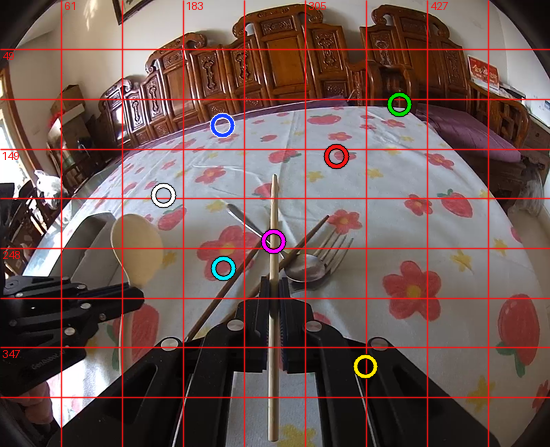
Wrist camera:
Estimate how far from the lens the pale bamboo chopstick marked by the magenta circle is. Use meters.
The camera depth at the pale bamboo chopstick marked by the magenta circle is 0.143 m.
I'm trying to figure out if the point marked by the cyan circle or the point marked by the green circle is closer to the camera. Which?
Of the point marked by the cyan circle and the point marked by the green circle, the lower depth value goes to the point marked by the cyan circle.
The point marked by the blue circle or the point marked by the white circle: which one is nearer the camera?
Of the point marked by the blue circle and the point marked by the white circle, the shallower in depth is the point marked by the white circle.
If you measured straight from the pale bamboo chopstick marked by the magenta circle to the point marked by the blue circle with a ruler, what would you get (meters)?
The straight-line distance between the pale bamboo chopstick marked by the magenta circle and the point marked by the blue circle is 0.562 m.
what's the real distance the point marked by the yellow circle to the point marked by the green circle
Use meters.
In the real scene, the point marked by the yellow circle and the point marked by the green circle are separated by 0.856 m, point to point.
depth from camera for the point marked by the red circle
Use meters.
Looking through the camera, the point marked by the red circle is about 0.297 m away.
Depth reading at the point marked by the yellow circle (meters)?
In camera coordinates, the point marked by the yellow circle has a depth of 0.061 m.
